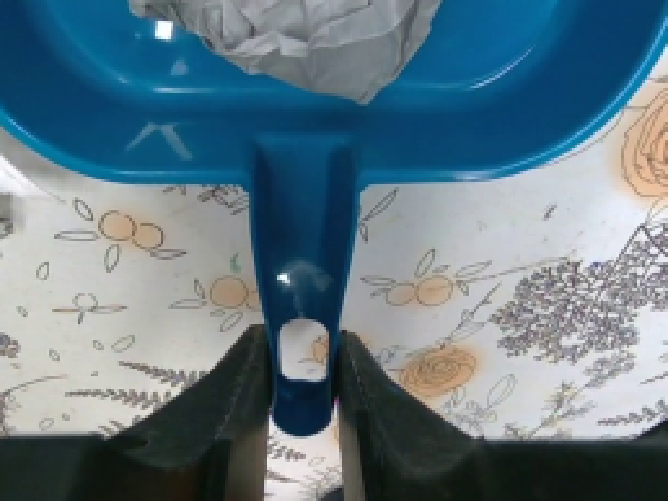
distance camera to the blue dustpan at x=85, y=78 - 4.2 in
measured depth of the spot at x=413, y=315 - 6.7 in
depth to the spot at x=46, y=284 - 5.8 in
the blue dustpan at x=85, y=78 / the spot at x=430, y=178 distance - 2.8 in
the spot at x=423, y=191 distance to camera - 5.5 in
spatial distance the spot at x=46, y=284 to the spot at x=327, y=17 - 4.2 in
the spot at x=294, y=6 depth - 3.8 in
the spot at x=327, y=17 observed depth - 3.8 in
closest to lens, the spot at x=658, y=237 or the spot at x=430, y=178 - the spot at x=430, y=178
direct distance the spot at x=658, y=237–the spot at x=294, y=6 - 4.8 in
